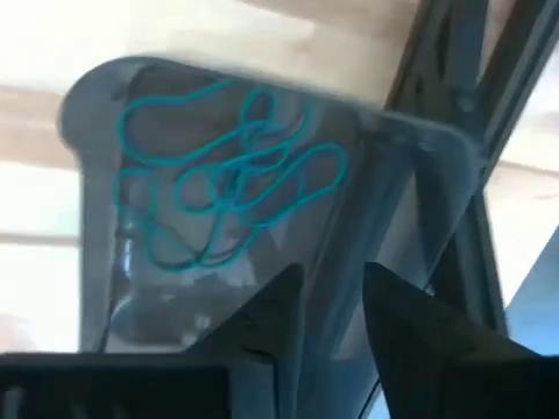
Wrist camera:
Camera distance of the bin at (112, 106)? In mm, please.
176 millimeters

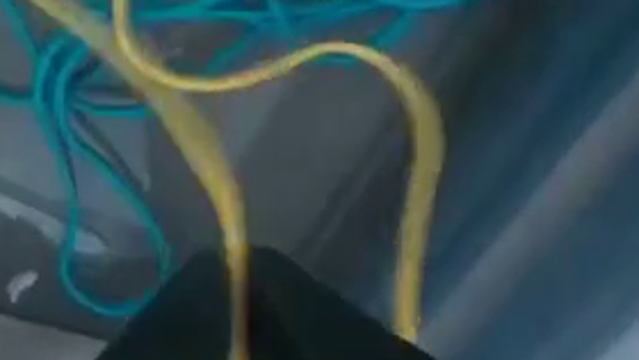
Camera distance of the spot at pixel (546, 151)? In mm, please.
184 millimeters

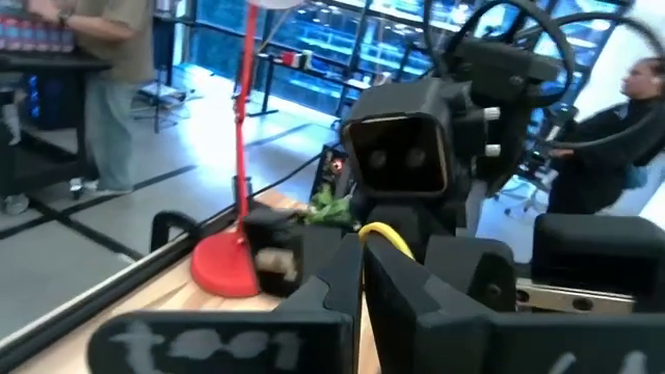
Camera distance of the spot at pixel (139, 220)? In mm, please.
2034 millimeters

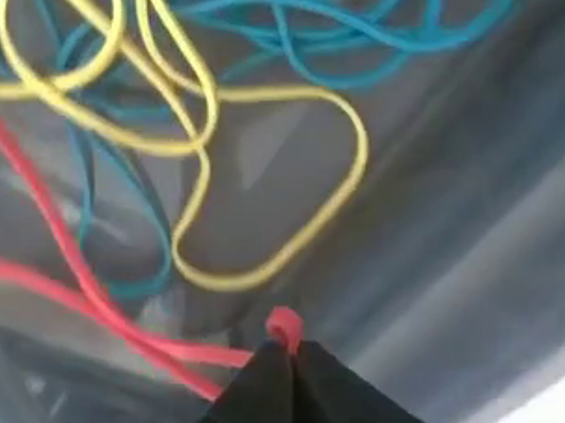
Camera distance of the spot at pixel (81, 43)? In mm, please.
144 millimeters

